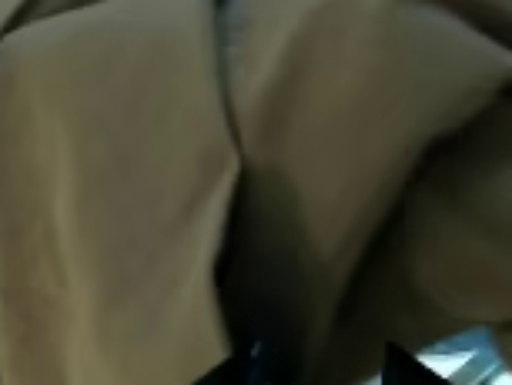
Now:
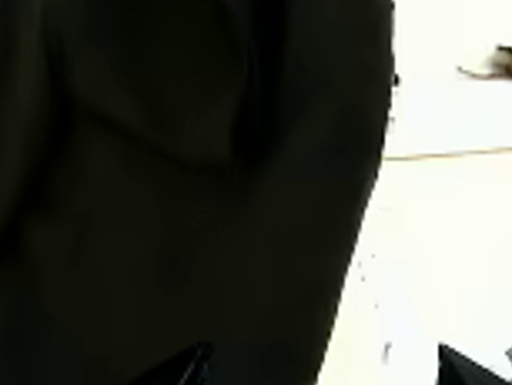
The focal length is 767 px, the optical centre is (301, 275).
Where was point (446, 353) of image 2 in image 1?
on the gripper
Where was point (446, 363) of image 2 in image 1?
on the gripper
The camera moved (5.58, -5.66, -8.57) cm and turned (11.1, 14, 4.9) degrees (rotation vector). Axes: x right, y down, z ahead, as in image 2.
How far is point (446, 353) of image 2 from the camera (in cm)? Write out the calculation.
Match in image 1: it moves with the camera, so can't triangulate
Depth ≈ 15.9 cm
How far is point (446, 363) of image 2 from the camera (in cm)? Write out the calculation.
Match in image 1: it moves with the camera, so can't triangulate
Depth ≈ 15.5 cm
